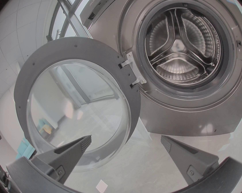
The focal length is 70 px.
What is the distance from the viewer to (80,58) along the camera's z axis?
17.5 centimetres

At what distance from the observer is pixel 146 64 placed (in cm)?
23.9

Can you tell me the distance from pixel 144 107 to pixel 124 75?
0.686ft

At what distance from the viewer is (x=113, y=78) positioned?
0.223m

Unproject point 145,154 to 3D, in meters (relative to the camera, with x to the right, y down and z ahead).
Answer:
(0.154, 0.367, 0.382)

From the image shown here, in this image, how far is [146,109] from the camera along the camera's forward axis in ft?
1.183

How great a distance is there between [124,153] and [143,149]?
0.480 ft

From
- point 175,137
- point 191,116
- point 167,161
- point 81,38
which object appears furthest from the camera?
point 175,137

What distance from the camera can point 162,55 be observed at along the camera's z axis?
410 millimetres

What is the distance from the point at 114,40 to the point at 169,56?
0.372 metres

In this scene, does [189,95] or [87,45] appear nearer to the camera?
[87,45]

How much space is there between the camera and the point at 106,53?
0.202 metres

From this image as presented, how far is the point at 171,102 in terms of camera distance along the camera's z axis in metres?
0.267

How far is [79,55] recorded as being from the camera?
0.566ft

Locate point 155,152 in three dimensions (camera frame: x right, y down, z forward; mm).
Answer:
(209, 344, 357)

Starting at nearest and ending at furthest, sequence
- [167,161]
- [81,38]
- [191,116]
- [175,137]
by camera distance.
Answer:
1. [81,38]
2. [191,116]
3. [167,161]
4. [175,137]

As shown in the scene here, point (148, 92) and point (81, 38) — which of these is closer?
point (81, 38)

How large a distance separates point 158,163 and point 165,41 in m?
0.707

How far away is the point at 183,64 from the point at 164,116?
356mm

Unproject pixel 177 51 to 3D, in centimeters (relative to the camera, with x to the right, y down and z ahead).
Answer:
(34.1, -28.0, 33.9)

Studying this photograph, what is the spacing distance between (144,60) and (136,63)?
0.033m

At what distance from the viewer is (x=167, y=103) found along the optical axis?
28.2 cm
